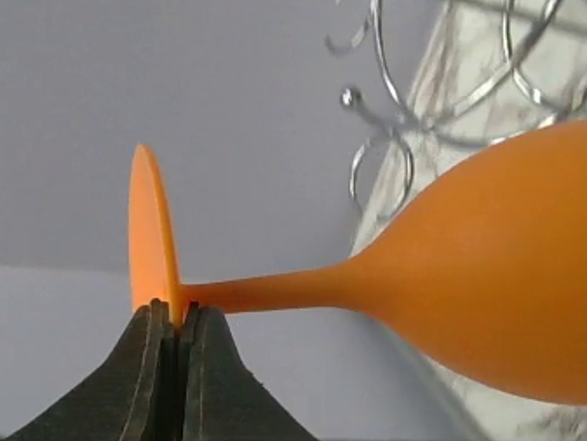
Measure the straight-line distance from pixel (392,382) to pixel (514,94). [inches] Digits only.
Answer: 12.5
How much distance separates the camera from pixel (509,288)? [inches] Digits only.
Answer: 6.3
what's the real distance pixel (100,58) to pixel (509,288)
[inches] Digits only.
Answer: 22.2
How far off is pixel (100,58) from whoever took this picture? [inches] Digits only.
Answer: 25.3
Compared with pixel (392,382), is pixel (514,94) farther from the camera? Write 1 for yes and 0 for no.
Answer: 0
